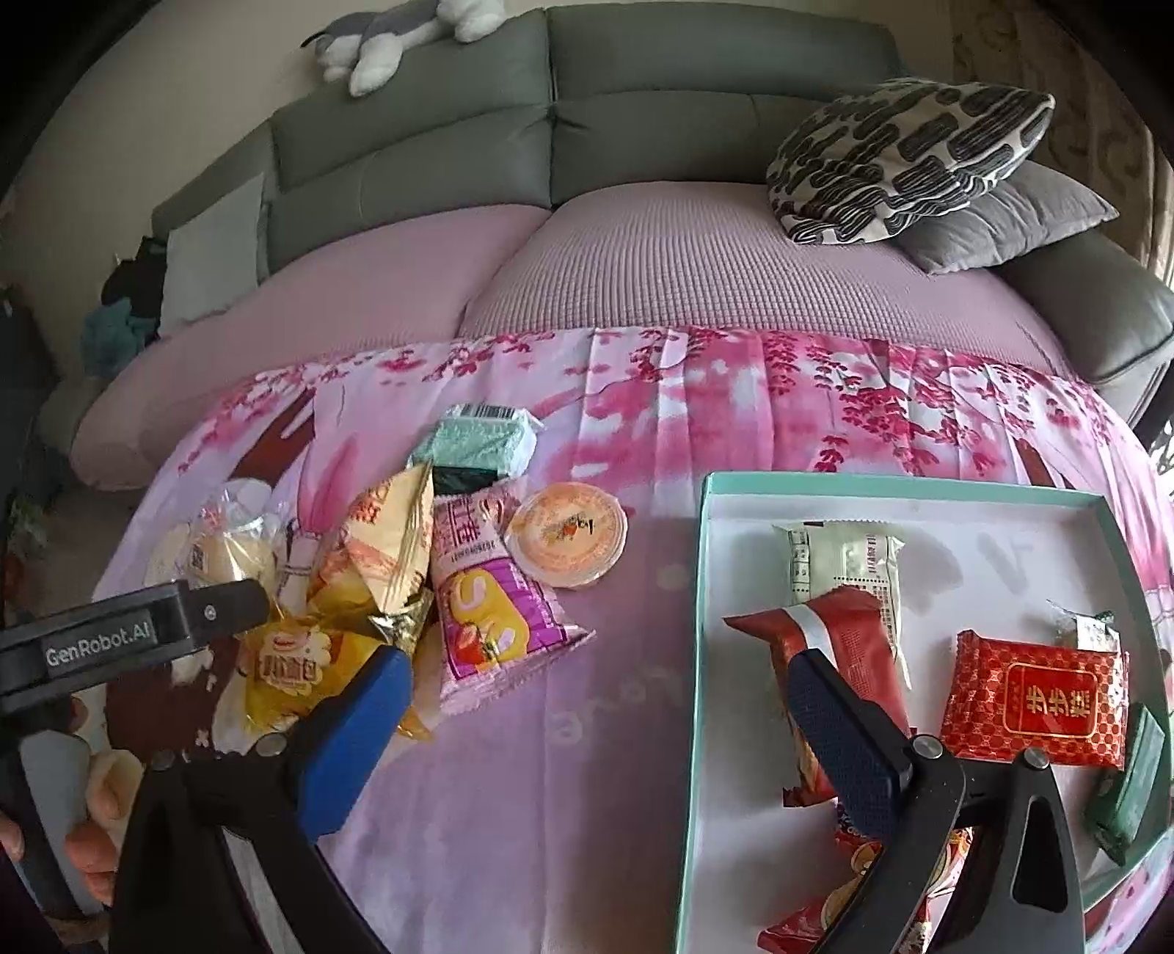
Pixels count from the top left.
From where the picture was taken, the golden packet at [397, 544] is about 16.3 centimeters away.
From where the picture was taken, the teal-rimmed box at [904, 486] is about 18.3 centimeters away.
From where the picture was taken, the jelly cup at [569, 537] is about 18.0 centimeters away.
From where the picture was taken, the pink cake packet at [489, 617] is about 16.5 centimeters away.
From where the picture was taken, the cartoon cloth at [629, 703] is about 16.8 centimeters away.
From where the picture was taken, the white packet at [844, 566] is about 16.6 centimeters away.
